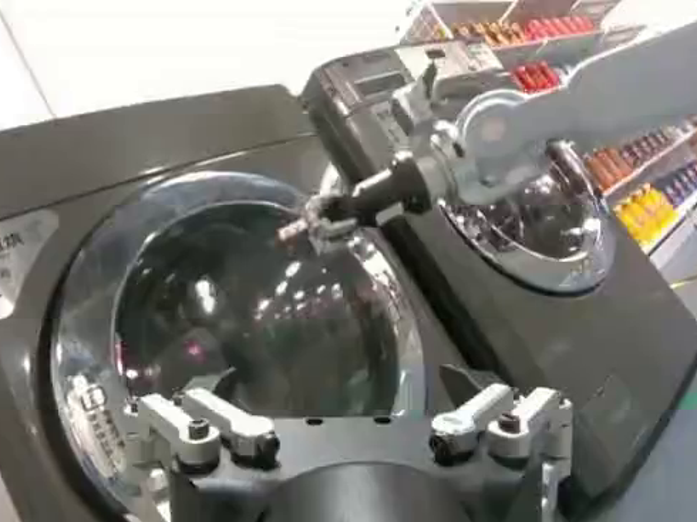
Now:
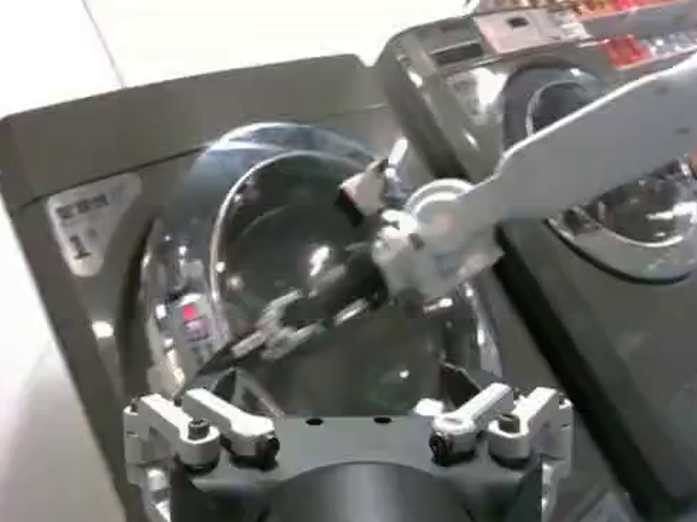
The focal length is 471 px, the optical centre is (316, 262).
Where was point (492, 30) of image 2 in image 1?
[413, 61]
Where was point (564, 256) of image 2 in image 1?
[488, 276]
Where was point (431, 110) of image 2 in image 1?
[357, 137]
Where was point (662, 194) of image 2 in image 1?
[573, 211]
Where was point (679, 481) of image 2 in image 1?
[596, 481]
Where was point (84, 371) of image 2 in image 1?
out of view
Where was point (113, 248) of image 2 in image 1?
[27, 289]
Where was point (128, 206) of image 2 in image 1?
[45, 244]
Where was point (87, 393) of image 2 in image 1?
[0, 444]
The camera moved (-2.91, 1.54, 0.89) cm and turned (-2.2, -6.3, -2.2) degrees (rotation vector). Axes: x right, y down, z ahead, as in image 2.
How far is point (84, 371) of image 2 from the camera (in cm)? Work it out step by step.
In image 1: out of view, so can't triangulate
Estimated depth ≈ 57.8 cm
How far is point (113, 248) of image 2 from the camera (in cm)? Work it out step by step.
In image 1: (27, 289)
Lens distortion: small
Corrected for the turn = (27, 289) rotated by (2.2, 6.3, 2.2) degrees = (94, 260)
Shift in x = 94 − 113 = -19 px
Pixels from centre = 94 − 316 = -222 px
Depth = (focal length × move right − pixels from centre × move ahead) ÷ shift = (471 × (-2.91) − (-222) × 0.89) ÷ (-19) = (-1370.61 − (-197.58)) ÷ (-19) = -1173.03 ÷ (-19) = 61.7 cm
